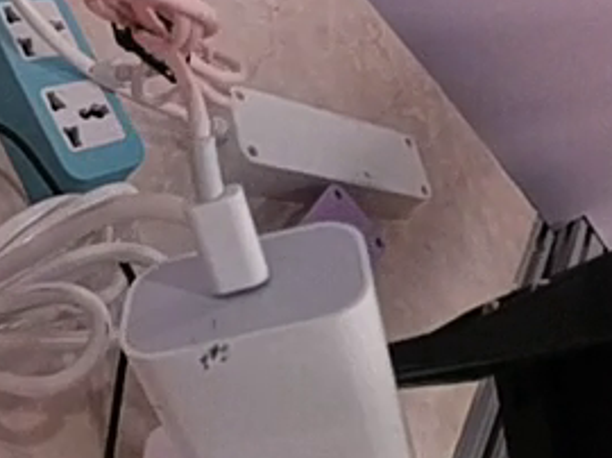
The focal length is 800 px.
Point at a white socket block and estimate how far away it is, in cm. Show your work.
Position in the image: (266, 382)
Edges: (150, 398), (387, 346)
Apparent size = sqrt((387 - 150)^2 + (398 - 346)^2) = 243 px
Real size: about 4.0 cm
Distance = focal length * real size / apparent size = 800 * 4.0 / 243 = 13.2 cm
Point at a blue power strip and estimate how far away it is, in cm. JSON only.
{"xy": [75, 123], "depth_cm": 32.4}
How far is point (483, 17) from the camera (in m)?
0.70
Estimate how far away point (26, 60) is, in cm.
31.5
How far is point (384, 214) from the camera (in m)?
0.51
